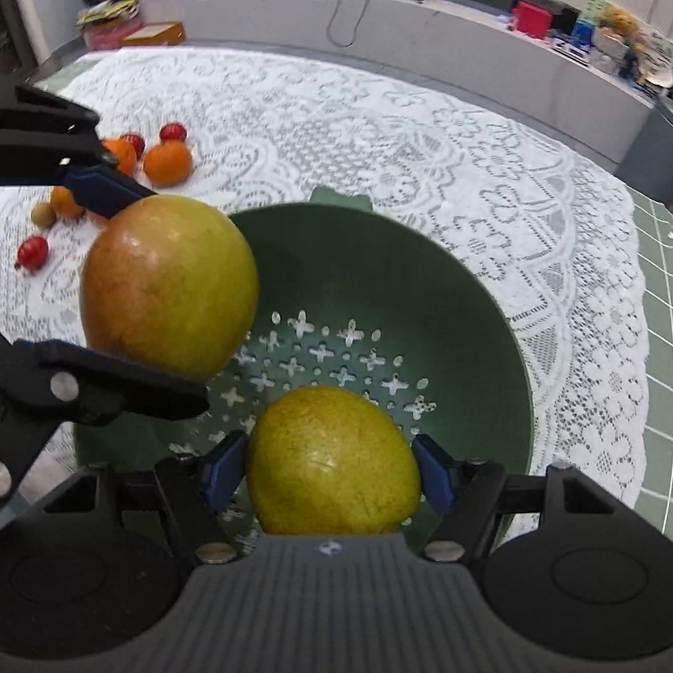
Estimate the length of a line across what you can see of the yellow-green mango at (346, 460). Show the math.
Real span ≈ 5.5 cm
Edge pixels: (246, 463), (414, 458)
Span in the image = √((414 − 246)² + (463 − 458)²) = 168 px
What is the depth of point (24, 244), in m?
0.25
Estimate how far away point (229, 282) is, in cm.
11.4
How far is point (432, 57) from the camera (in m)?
1.12
